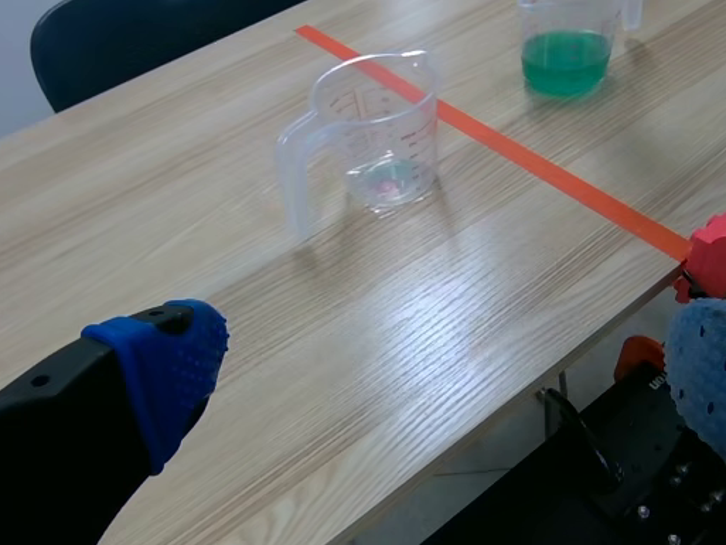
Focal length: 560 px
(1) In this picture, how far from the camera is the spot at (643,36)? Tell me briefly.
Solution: Somewhere near 53.7 centimeters.
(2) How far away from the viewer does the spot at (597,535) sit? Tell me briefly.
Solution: About 44.0 centimeters.
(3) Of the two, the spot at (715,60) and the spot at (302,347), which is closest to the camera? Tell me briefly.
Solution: The spot at (302,347) is closer to the camera.
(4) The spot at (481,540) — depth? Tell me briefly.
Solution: I'd say 46.6 centimeters.
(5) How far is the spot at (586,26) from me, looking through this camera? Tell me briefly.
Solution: 44.7 centimeters or so.
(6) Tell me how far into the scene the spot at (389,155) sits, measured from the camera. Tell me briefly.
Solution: Depth: 39.6 centimeters.
